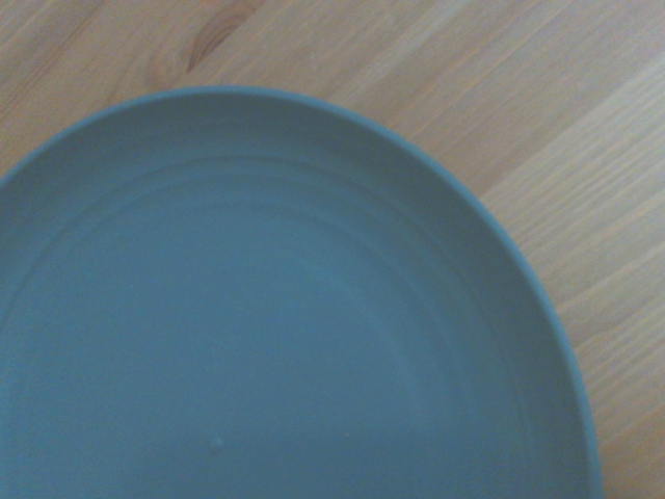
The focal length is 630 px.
### Find the real distance, not the image one, between the surface at (603, 110) and the surface at (420, 282). Report lengths in mm. Tell me briefly.
Approximately 66 millimetres.

### How far away does the surface at (376, 349) sit from the point where this was shot? Report lengths in mm. Tell me briefly.
173 millimetres or so.

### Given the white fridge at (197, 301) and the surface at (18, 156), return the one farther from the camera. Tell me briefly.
I don't see any white fridge in this image.

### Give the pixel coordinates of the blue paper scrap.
This image doesn't seem to have a blue paper scrap in it.

### Give a pixel on a plate, and its distance along the optical axis in mm.
(261, 313), 185 millimetres

